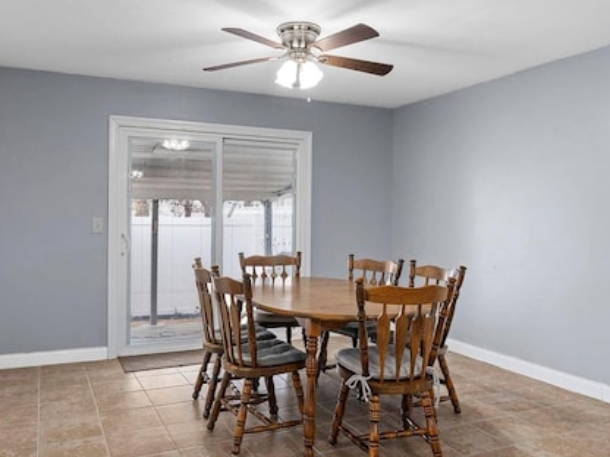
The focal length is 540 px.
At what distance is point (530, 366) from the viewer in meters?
4.14

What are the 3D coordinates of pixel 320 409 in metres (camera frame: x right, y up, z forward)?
(0.09, -1.12, 3.36)

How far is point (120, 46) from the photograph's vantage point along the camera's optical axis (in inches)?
140

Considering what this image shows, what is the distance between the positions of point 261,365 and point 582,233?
8.07 feet

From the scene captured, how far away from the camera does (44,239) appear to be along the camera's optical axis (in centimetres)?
420

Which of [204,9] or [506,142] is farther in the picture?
[506,142]

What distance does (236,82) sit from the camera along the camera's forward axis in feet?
15.0

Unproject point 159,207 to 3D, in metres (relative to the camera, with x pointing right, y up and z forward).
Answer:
(-1.28, 0.19, 4.68)

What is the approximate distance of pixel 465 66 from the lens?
13.5 feet

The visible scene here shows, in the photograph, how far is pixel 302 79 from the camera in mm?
3142

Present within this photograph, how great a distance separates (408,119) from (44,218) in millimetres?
3525

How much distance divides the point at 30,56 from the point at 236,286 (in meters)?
2.54

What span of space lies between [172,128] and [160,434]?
2.68 meters

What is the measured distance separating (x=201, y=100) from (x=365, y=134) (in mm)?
1758

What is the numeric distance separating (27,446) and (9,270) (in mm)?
1809

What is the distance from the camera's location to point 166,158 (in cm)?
472

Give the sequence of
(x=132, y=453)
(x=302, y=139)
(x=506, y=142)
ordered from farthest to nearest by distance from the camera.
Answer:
1. (x=302, y=139)
2. (x=506, y=142)
3. (x=132, y=453)

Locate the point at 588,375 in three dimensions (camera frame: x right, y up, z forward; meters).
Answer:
(1.91, -0.99, 3.73)

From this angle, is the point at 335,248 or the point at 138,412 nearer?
the point at 138,412

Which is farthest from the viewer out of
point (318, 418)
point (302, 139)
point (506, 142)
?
point (302, 139)

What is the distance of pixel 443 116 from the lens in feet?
16.5

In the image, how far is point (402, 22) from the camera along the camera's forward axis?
10.4 feet

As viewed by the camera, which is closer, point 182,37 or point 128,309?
point 182,37
